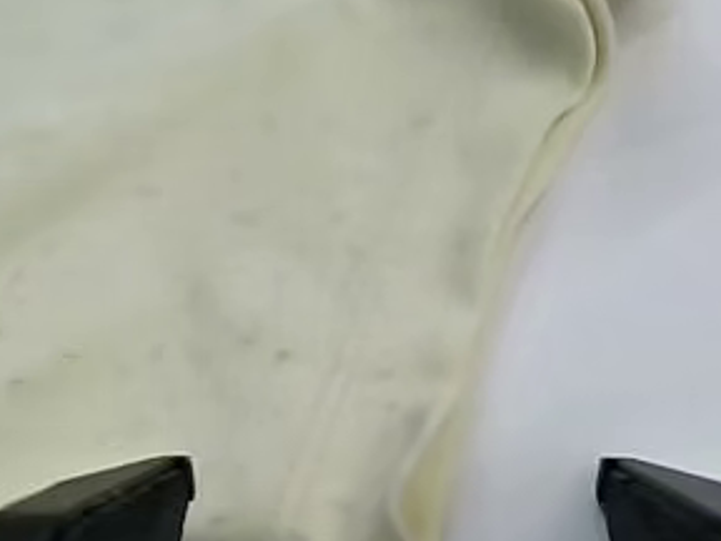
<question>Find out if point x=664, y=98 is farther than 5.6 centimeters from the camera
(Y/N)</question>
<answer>Y</answer>
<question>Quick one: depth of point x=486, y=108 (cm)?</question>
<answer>12.3 centimeters</answer>
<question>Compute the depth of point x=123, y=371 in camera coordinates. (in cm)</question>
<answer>12.4 centimeters</answer>
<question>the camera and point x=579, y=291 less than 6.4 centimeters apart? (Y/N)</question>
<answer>N</answer>
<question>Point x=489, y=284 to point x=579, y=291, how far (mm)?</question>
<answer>14 millimeters</answer>
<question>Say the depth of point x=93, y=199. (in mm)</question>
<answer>143 millimeters</answer>
